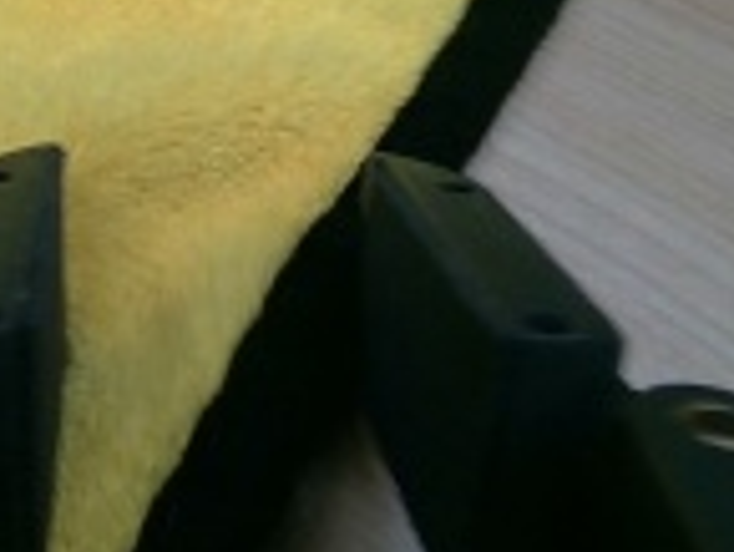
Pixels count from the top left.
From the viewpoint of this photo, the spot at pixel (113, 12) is 12 centimeters away.
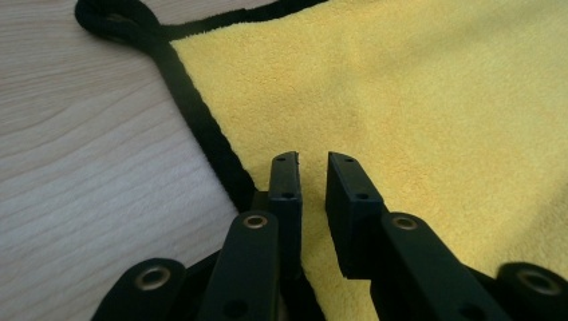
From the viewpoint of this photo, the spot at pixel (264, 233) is 7 centimeters away.
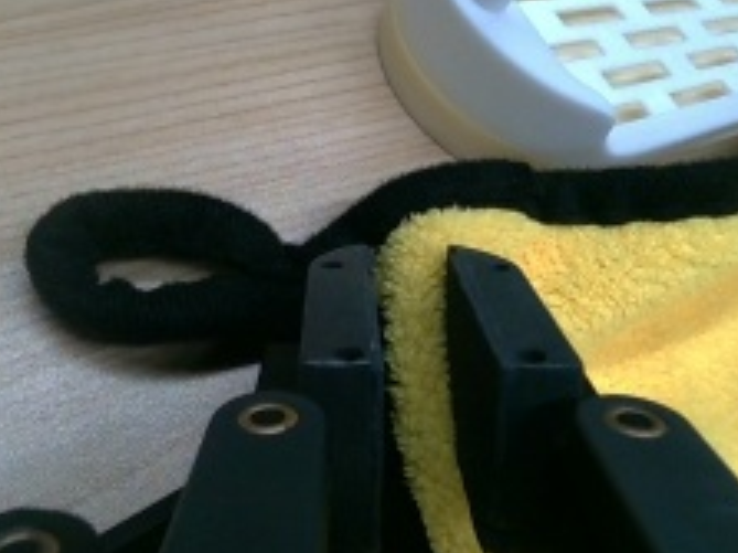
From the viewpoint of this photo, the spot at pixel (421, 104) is 14 centimeters away.
